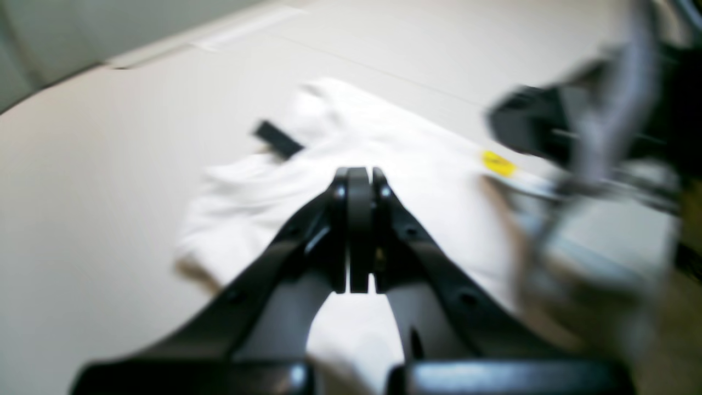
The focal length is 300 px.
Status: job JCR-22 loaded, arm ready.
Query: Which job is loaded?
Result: The loaded job is JCR-22.
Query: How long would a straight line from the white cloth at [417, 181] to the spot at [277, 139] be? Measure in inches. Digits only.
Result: 5.6
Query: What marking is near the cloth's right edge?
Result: There is a small bright yellow patch there.
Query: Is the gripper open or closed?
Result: Closed, or nearly so
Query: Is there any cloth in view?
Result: Yes, there is
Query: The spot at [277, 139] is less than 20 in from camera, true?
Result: yes
